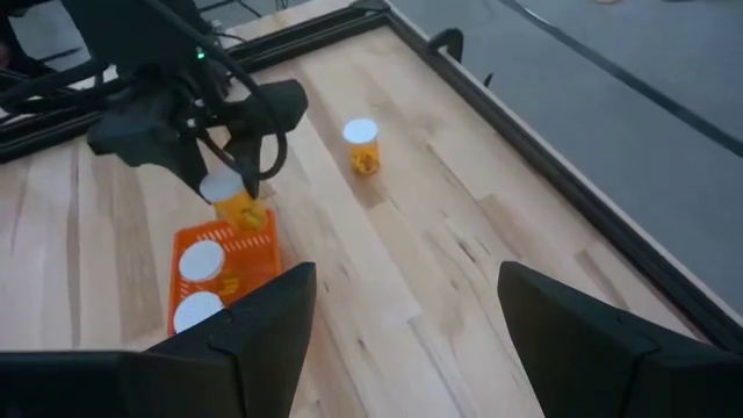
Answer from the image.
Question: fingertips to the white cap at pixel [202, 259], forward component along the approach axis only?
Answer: Around 24.4 centimeters

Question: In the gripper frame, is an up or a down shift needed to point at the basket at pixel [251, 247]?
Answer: Down

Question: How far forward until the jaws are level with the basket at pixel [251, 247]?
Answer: Around 31.4 centimeters

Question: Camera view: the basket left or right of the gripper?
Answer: Left

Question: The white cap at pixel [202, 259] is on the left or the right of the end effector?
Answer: Left

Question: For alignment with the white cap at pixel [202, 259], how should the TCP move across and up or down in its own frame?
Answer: 18.4 centimeters to the left, then 12.4 centimeters down

